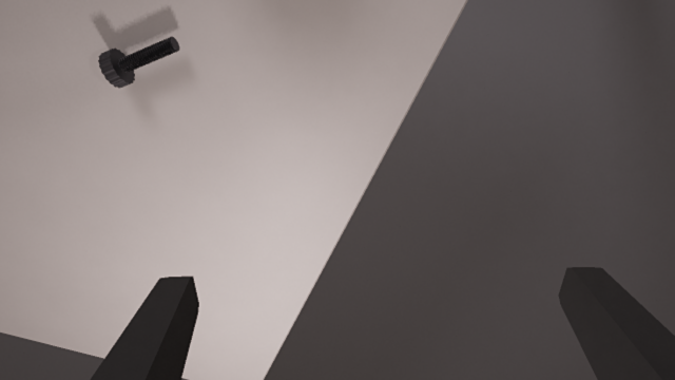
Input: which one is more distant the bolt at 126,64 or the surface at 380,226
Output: The surface at 380,226
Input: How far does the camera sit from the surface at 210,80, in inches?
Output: Roughly 15.5 inches
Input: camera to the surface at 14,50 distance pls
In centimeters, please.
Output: Roughly 38.0 centimeters
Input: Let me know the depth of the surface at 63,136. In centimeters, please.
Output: Roughly 42.1 centimeters
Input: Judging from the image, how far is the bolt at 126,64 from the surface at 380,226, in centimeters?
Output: Roughly 105.6 centimeters
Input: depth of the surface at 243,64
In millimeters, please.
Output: Roughly 386 millimeters
